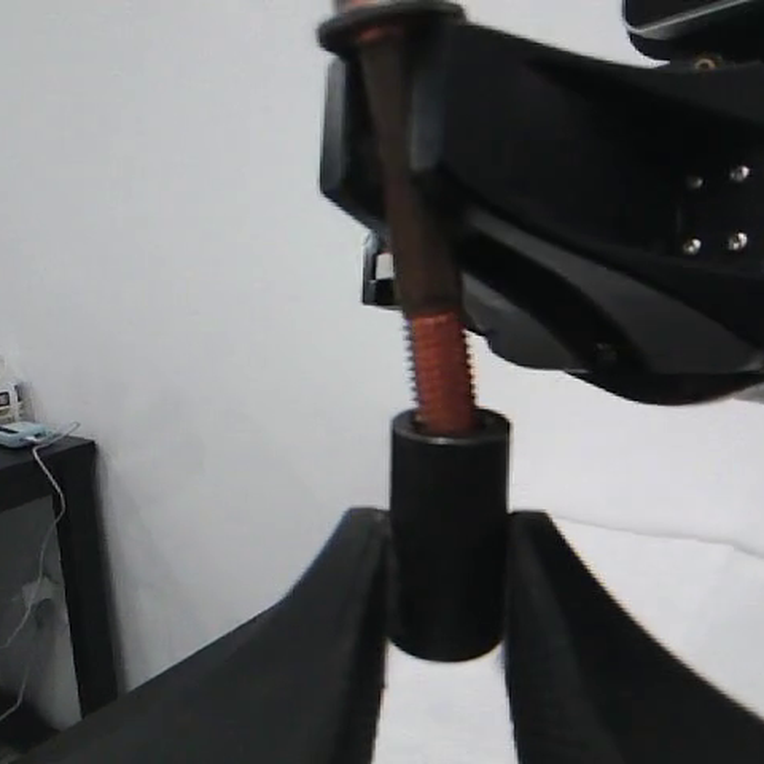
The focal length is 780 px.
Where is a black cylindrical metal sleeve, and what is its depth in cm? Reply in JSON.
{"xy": [451, 481], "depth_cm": 10.5}
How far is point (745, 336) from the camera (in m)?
0.133
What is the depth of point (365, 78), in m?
0.105
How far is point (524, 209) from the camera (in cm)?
11.0
